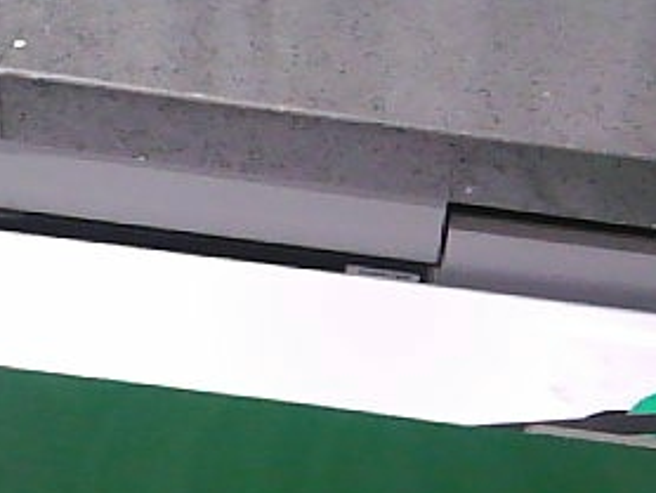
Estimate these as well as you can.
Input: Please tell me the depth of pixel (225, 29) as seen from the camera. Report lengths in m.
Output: 0.613 m
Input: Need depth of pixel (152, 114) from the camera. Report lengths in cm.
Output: 55.6 cm
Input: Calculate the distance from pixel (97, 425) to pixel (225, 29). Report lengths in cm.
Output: 27.3 cm
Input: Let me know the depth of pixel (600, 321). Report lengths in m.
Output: 0.586 m
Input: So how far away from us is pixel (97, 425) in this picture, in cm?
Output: 40.5 cm
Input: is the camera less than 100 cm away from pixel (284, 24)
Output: yes
